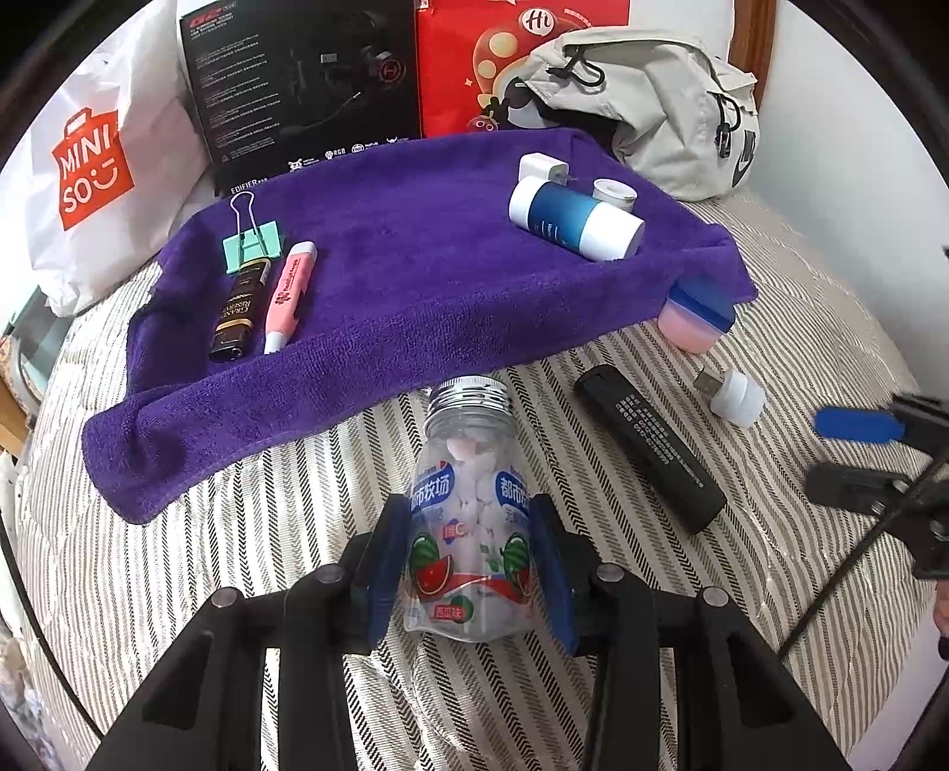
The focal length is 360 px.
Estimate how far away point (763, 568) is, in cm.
10.6
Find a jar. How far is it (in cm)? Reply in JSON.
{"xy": [470, 516], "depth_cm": 9.4}
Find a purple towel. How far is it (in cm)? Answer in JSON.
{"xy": [416, 266], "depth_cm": 18.9}
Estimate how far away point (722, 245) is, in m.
0.16
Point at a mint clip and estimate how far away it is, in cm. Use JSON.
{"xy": [251, 245], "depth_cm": 19.0}
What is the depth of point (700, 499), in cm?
11.4
